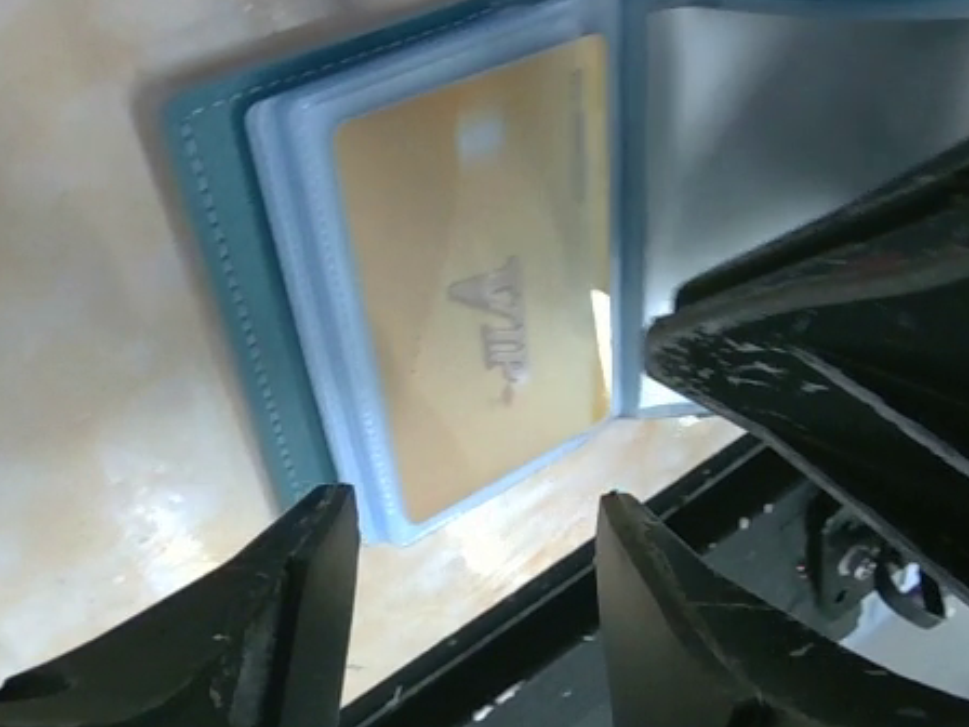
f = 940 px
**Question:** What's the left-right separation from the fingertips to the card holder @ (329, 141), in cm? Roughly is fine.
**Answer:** left 2

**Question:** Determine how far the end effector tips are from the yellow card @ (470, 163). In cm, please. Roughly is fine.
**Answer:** 6

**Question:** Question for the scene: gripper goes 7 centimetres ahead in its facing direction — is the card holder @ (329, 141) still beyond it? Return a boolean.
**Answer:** False

